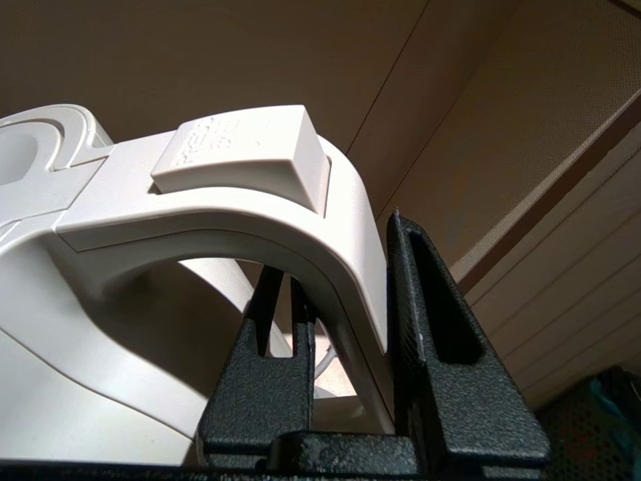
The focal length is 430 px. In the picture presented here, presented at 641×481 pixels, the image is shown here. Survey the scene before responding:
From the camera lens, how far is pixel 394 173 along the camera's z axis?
43.4 cm

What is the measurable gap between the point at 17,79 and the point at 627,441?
56.06 inches

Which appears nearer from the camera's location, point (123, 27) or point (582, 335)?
point (123, 27)

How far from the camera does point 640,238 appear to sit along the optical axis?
67.1 centimetres

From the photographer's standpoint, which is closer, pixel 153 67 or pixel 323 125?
pixel 153 67

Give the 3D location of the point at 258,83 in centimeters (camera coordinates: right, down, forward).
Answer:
(-5.1, -13.0, 35.5)

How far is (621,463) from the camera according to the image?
3.649 ft

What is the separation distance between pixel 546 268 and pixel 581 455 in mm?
837

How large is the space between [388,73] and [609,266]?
59.4 cm

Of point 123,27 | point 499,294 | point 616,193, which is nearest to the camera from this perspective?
point 123,27

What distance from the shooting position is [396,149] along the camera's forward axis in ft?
1.386

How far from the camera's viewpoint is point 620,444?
1113 mm

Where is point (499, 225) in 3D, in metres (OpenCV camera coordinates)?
(0.119, -0.010, 0.290)

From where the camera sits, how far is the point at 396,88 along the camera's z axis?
1.269ft

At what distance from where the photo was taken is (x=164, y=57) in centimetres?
32.0

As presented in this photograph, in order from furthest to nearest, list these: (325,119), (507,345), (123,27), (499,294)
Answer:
(507,345) → (499,294) → (325,119) → (123,27)

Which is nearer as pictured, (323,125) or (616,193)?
(323,125)

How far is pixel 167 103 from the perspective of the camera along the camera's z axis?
0.349 meters

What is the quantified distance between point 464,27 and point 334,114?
0.414 feet

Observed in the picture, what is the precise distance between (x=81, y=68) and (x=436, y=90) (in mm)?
285

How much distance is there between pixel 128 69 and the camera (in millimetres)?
321

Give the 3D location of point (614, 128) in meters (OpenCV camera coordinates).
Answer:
(0.135, -0.052, 0.200)

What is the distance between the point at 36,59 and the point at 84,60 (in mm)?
33
